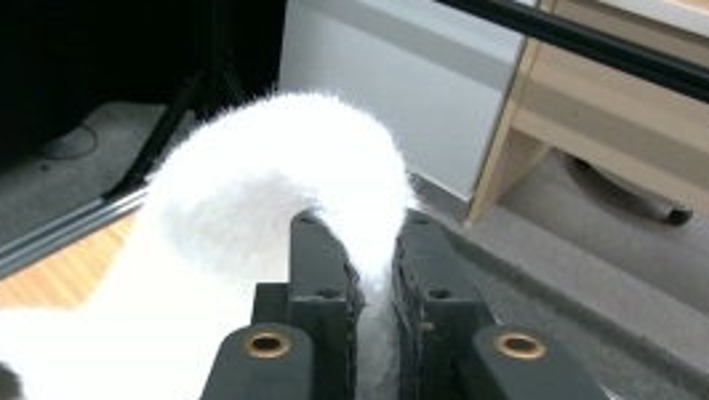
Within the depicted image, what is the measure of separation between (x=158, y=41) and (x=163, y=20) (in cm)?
6.8

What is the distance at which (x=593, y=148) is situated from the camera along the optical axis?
54.45 inches

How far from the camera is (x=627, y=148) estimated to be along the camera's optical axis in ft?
4.389

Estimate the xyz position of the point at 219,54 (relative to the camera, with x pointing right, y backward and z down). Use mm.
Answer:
(-353, -1498, -378)

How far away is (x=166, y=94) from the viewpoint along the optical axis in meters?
1.904

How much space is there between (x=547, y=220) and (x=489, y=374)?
1.740 meters

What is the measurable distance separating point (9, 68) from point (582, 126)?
4.650 ft

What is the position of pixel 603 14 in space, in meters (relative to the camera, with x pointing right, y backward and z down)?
(0.496, -1.206, -0.370)

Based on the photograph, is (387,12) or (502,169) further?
(502,169)

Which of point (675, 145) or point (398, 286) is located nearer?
point (398, 286)

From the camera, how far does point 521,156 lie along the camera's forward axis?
170.4cm

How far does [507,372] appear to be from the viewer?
2.58 inches

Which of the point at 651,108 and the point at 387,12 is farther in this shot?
the point at 387,12

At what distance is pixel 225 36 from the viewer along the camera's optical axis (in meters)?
1.479

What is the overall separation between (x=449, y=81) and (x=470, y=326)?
147.1 cm

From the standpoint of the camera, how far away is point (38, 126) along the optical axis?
158.7 centimetres

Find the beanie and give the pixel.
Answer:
(238, 228)

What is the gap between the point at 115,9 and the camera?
1594mm
